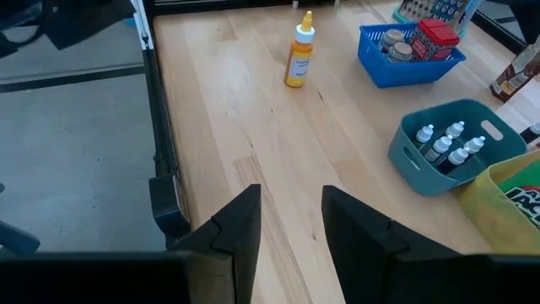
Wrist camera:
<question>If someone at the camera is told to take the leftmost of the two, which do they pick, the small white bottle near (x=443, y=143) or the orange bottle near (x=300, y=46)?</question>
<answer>the orange bottle</answer>
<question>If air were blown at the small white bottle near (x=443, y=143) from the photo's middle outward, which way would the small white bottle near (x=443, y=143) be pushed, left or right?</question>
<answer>right</answer>
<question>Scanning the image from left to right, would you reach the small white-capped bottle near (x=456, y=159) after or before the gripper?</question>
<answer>after</answer>
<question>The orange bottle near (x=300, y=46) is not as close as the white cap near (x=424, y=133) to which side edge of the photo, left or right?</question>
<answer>right</answer>
